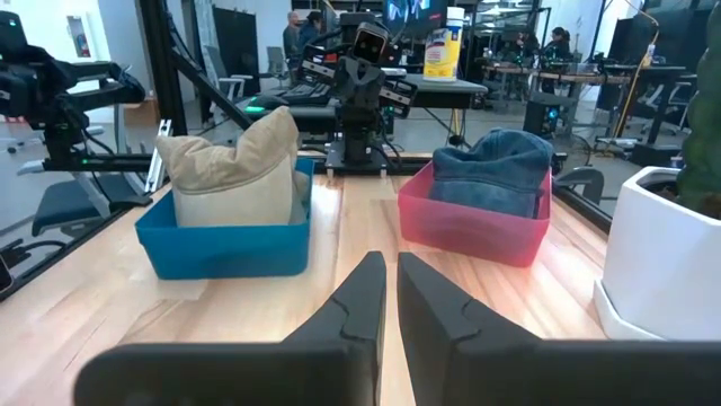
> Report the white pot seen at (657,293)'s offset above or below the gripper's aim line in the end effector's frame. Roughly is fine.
It's 11 cm down.
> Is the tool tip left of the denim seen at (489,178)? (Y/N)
Y
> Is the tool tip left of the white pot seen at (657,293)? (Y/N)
Y
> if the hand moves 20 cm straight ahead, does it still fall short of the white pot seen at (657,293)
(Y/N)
N
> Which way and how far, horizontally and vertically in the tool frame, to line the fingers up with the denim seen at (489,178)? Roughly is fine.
Move 17 cm right and 8 cm down.
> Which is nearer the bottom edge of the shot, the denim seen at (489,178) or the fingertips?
The fingertips are closer to the bottom edge than the denim seen at (489,178).
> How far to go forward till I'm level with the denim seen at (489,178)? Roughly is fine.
38 cm in the pointing direction.
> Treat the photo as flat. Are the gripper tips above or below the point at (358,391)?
The gripper tips appear above the point at (358,391) in the photo.
